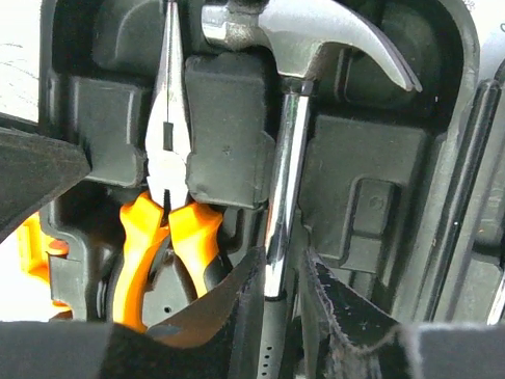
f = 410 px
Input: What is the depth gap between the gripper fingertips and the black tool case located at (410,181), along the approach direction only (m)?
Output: 0.013
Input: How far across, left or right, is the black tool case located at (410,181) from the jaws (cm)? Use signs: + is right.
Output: 4.3
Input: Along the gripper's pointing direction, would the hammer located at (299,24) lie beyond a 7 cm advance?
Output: No
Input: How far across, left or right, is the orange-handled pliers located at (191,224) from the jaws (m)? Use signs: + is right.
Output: -0.035
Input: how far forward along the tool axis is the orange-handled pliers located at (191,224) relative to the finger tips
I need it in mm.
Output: 14
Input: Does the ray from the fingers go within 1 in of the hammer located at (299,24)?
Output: No
